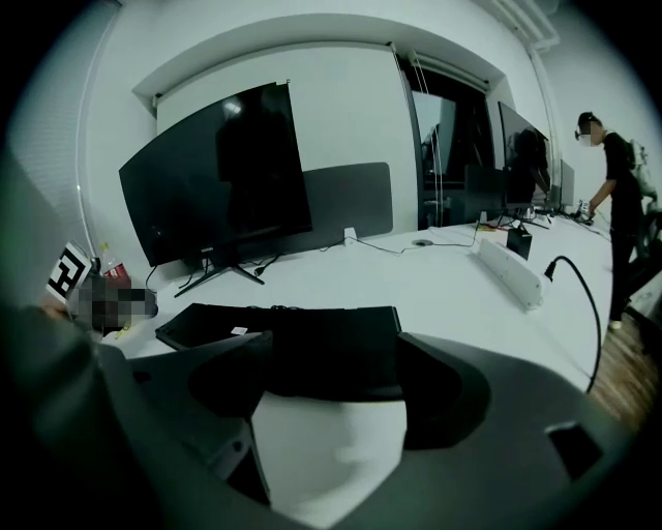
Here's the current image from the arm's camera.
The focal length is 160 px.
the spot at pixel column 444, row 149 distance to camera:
75.6 cm.
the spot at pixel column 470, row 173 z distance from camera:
47.4 cm.
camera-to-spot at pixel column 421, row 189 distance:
72.9 cm.
